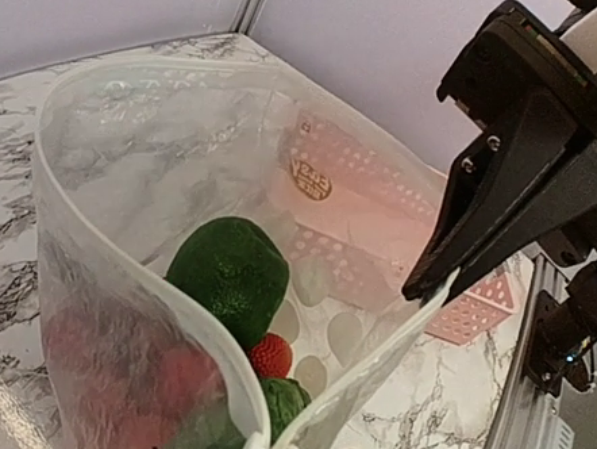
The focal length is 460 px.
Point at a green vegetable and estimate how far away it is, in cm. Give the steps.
Position in the image: (227, 264)
Edge pixels: (191, 234), (276, 309)
Span in pixels = sqrt((276 - 191)^2 + (309 - 234)^2) = 113 px
Actual span ≈ 5.9 cm
Distance = focal length * actual span / span in pixels = 460 * 5.9 / 113 = 24.0 cm
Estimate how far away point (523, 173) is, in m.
0.12
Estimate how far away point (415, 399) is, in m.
0.41
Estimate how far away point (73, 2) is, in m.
0.54
